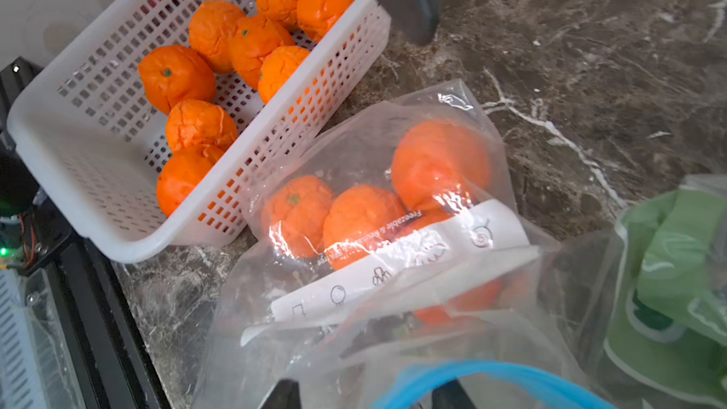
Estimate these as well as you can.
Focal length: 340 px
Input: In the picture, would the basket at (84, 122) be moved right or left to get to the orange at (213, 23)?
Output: Right.
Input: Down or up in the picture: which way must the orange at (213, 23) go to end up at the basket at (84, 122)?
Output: Down.
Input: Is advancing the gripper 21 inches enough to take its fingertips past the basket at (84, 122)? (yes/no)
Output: Yes.
